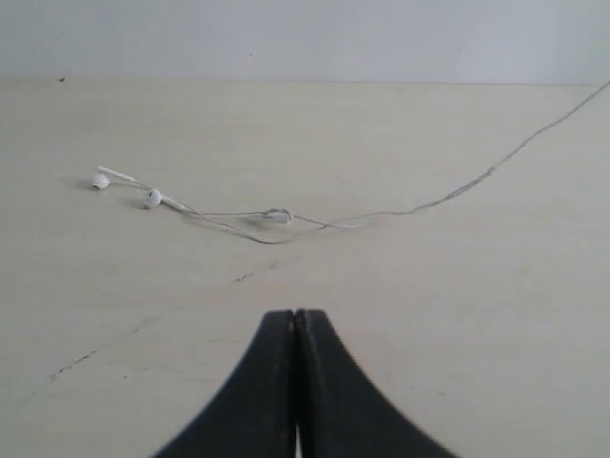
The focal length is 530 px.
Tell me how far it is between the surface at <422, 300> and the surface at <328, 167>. The distance separating the surface at <422, 300> and the surface at <328, 167> is roughly 7.1 inches.
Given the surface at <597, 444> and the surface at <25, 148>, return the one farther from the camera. Of the surface at <597, 444> and the surface at <25, 148>, the more distant from the viewpoint is the surface at <25, 148>.
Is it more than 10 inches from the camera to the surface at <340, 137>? yep
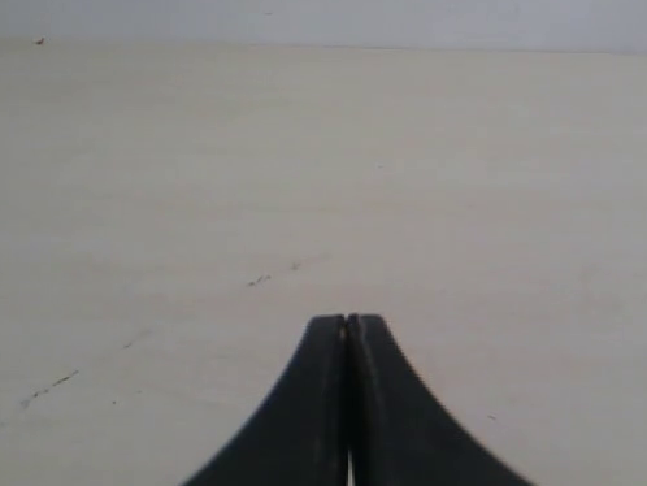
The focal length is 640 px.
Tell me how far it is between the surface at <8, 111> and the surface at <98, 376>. The distance separating the surface at <8, 111> and the surface at <98, 376> is roughly 11.9 inches.
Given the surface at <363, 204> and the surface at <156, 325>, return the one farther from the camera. Of the surface at <363, 204> and the surface at <156, 325>, the more distant from the viewpoint is the surface at <363, 204>.
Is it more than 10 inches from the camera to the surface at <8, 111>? yep
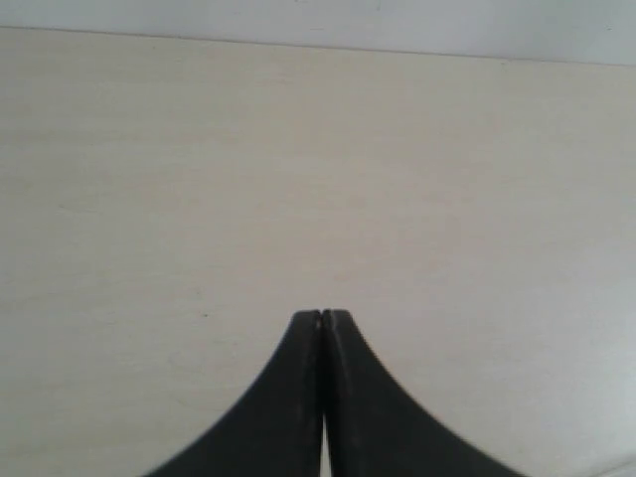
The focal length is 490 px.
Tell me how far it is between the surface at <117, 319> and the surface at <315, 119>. The distance separating the surface at <117, 319> and the surface at <315, 119> is roughly 8.1 inches.
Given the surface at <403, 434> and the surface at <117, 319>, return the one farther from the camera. Of the surface at <403, 434> and the surface at <117, 319>, the more distant from the viewpoint is the surface at <117, 319>.
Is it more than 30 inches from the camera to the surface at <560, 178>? nope
